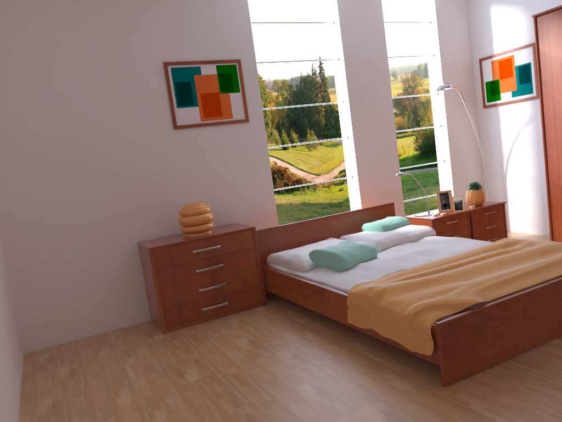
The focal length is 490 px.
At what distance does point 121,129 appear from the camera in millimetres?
3639

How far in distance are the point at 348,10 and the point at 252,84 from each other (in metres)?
1.23

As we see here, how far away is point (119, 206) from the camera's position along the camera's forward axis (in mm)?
3656

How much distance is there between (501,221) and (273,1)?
4028mm

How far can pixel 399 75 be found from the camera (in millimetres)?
6857

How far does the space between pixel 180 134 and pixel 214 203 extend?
61 cm

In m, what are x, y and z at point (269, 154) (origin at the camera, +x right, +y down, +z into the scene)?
(-0.15, -0.75, 6.49)

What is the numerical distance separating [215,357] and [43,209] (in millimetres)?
1657

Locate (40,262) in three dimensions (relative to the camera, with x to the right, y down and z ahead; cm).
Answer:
(-170, 37, 343)

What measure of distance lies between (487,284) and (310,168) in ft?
14.3

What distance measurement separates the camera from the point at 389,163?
4771mm

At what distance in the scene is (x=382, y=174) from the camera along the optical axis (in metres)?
4.74

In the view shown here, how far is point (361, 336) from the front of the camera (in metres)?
2.89

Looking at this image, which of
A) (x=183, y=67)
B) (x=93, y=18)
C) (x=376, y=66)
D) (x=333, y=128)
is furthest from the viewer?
(x=333, y=128)

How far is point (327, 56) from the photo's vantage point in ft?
21.8

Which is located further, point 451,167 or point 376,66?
point 451,167

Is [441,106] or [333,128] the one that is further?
[333,128]

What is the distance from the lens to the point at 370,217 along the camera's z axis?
14.4ft

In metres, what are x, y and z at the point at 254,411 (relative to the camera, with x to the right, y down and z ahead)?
(-0.12, 0.90, 2.20)

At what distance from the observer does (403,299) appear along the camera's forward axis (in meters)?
2.45

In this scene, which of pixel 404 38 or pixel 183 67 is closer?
pixel 183 67

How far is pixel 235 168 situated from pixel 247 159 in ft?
0.42

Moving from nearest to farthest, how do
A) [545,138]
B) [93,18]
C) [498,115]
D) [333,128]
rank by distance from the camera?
1. [93,18]
2. [545,138]
3. [498,115]
4. [333,128]
